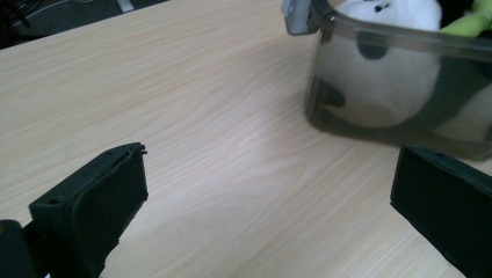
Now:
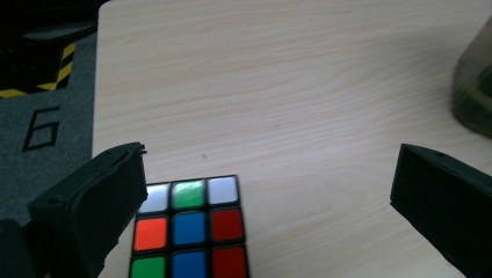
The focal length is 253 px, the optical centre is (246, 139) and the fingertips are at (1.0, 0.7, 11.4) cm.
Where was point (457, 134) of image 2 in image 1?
[310, 137]
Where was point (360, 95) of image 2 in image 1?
[224, 118]
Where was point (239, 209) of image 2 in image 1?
out of view
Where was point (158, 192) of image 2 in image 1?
out of view
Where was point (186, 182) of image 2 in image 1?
out of view
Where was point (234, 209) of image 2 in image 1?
out of view
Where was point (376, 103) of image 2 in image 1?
[239, 123]
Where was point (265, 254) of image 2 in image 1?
out of view
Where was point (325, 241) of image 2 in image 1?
out of view
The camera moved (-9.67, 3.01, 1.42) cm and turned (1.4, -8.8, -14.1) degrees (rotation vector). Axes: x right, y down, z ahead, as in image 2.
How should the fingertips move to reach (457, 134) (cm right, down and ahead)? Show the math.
Match in image 1: (310, 137)
Lens distortion: small
Without the rotation = (310, 137) rotated by (-1.4, 8.8, 14.1) degrees = (351, 165)
Disparity in x = 351 - 457 = -106 px
Pixels from centre = 351 - 246 = 105 px
Depth = (focal length × move right - pixels from centre × move ahead) / disparity = (253 × (-9.67) - 105 × 1.42) / (-106) = (-2446.51 - 149.1) / (-106) = -2595.61 / (-106) = 24.5 cm
Right of the camera ≈ 20.8 cm
Down from the camera ≈ -0.4 cm
From the fingertips = (right, down, depth) - fingertips = (20.8, -0.4, 24.5) - (1.0, 0.7, 11.4) = (19.8, -1.1, 13.1) cm
Between the fingers? no
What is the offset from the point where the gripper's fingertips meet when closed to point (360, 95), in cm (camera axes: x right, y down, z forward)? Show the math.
Match in image 1: (224, 118)
Lens distortion: small
Without the rotation = (224, 118) rotated by (-1.4, 8.8, 14.1) degrees = (268, 124)
Disparity in x = 268 - 360 = -92 px
Pixels from centre = 268 - 246 = 22 px
Depth = (focal length × move right - pixels from centre × move ahead) / disparity = (253 × (-9.67) - 22 × 1.42) / (-92) = (-2446.51 - 31.24) / (-92) = -2477.75 / (-92) = 26.9 cm
Right of the camera = (x - centre x) × depth / focal length = (360 - 246) × 26.9 / 253 = 12.1 cm
Down from the camera = (y - centre y) × depth / focal length = (95 - 139) × 26.9 / 253 = -4.7 cm
From the fingertips = (right, down, depth) - fingertips = (12.1, -4.7, 26.9) - (1.0, 0.7, 11.4) = (11.1, -5.4, 15.5) cm
Between the fingers? no
